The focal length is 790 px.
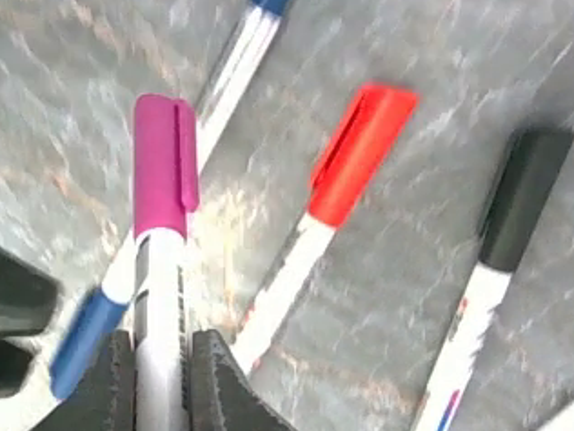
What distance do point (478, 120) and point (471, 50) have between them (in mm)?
19

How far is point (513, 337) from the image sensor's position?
0.797ft

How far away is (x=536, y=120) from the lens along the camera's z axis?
0.222m

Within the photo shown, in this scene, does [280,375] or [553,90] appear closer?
[553,90]

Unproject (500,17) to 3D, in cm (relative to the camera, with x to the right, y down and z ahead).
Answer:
(5.4, -5.1, 21.3)

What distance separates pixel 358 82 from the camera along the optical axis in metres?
0.219

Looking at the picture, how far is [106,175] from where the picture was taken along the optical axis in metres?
0.228

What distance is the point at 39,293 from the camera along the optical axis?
0.134m

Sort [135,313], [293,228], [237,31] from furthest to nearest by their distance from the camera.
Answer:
[293,228] → [237,31] → [135,313]

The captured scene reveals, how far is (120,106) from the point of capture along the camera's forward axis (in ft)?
0.728

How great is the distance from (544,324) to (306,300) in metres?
0.070

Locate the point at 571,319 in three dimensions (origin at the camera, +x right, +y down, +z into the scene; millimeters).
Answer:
(82, 31, 241)

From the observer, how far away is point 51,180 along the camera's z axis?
22.9 cm

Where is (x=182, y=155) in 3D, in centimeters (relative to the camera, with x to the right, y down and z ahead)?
(-2.2, -1.3, 16.5)

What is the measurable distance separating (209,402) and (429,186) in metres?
0.139

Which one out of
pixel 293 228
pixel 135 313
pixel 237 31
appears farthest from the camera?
pixel 293 228

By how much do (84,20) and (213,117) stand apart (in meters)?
0.045

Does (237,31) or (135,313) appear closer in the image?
(135,313)

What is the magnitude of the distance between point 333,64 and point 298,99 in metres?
0.013

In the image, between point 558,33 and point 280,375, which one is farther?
point 280,375

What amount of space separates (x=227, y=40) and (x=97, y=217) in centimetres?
6.5

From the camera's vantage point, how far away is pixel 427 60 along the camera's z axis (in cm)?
21.7

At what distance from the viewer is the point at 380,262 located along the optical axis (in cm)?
23.6
